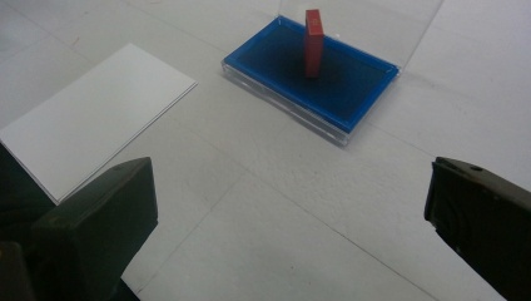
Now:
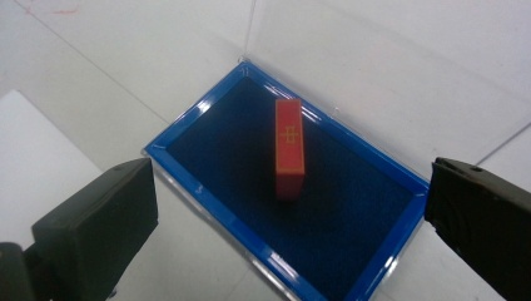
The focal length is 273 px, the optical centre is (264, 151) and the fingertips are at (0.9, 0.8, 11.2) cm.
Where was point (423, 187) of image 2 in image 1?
[390, 67]
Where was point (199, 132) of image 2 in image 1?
[255, 50]
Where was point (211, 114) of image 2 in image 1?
[261, 42]
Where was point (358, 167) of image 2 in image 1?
[351, 62]
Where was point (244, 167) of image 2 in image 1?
[284, 65]
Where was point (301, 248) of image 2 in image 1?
[322, 97]
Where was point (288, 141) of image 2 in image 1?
[313, 24]
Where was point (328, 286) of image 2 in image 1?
[339, 112]
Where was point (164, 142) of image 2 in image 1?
[235, 56]
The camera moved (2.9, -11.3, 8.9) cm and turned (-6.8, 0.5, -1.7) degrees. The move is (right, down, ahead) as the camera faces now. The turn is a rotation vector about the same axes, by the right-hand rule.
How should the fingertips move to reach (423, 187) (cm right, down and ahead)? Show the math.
Same point in image 1: (390, 67)
Lens distortion: small
With the camera's turn undone = (390, 67) rotated by (6.8, -0.5, 1.7) degrees = (396, 34)
Shift in y = 34 - 187 = -153 px
Pixels from centre = 34 - 151 = -117 px
Depth = (focal length · move down - pixels from centre · move ahead) / shift = (273 · (-11.3) - (-117) · 8.9) / (-153) = (-3084.9 - (-1041.3)) / (-153) = -2043.6 / (-153) = 13.4 cm
Right of the camera ≈ 8.0 cm
Down from the camera ≈ 1.8 cm
Offset = (right, down, depth) - fingertips = (8.0, 1.8, 13.4) - (0.9, 0.8, 11.2) = (7.1, 1.0, 2.2) cm
Between the fingers? no
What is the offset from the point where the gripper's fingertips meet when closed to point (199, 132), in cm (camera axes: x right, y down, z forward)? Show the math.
Same point in image 1: (255, 50)
Lens distortion: small
With the camera's turn undone = (255, 50) rotated by (6.8, -0.5, 1.7) degrees = (256, 11)
Shift in y = 11 - 132 = -121 px
Pixels from centre = 11 - 151 = -140 px
Depth = (focal length · move down - pixels from centre · move ahead) / shift = (273 · (-11.3) - (-140) · 8.9) / (-121) = (-3084.9 - (-1246)) / (-121) = -1838.9 / (-121) = 15.2 cm
Right of the camera = (x - centre x) · depth / focal length = (199 - 264) · 15.2 / 273 = -3.6 cm
Down from the camera = (y - centre y) · depth / focal length = (132 - 151) · 15.2 / 273 = -1.1 cm
Offset = (right, down, depth) - fingertips = (-3.6, -1.1, 15.2) - (0.9, 0.8, 11.2) = (-4.5, -1.9, 4.0) cm
Between the fingers? no
